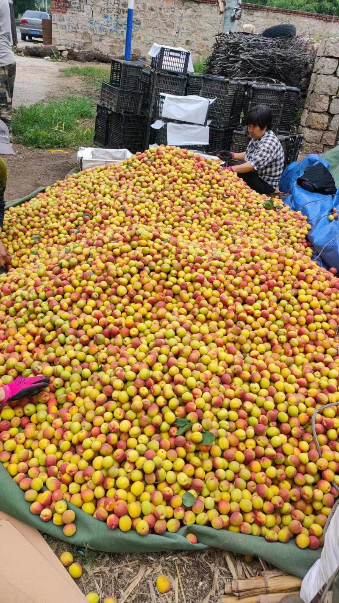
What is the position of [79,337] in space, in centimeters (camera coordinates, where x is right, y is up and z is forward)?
(-60, -24, 268)

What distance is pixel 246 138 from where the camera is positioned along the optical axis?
262 inches

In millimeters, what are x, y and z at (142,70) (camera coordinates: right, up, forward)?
(-491, 4151, 7188)

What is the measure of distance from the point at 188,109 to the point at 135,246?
165 inches

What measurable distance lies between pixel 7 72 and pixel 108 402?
6360 millimetres

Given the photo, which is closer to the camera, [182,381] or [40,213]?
[182,381]

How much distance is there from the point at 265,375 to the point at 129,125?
6.41 metres

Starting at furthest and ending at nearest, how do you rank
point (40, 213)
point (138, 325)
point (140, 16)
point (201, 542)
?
1. point (140, 16)
2. point (40, 213)
3. point (138, 325)
4. point (201, 542)

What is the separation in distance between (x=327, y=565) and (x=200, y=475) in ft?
2.34

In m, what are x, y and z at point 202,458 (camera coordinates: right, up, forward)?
(0.18, -0.87, 2.22)

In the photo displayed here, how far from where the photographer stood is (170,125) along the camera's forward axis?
6.49m

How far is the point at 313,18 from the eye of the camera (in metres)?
16.5

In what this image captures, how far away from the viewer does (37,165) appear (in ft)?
23.6

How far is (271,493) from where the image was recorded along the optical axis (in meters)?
2.14

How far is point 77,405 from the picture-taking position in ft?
7.80

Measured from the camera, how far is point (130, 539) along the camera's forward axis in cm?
197

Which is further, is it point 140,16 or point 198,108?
point 140,16

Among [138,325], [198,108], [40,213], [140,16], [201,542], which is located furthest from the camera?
[140,16]

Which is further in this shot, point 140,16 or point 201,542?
point 140,16

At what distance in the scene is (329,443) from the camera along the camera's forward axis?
2.33m

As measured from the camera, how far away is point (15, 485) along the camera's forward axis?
214cm

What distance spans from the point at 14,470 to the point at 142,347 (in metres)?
0.99

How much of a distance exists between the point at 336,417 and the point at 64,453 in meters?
1.61
